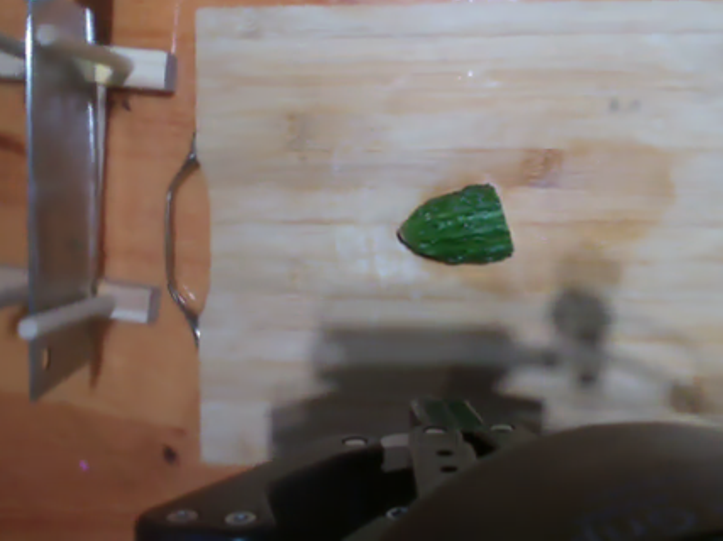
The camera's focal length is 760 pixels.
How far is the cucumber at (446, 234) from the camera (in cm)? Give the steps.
Real size ~ 4.9 cm
Edge pixels: (408, 246), (504, 217)
Size in the image = sqrt((504 - 408)**2 + (246 - 217)**2) = 100 px
Depth = focal length * real size / size in the image = 760 * 4.9 / 100 = 37.2 cm
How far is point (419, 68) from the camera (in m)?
0.39
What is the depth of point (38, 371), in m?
0.34
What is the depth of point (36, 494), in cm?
44.3
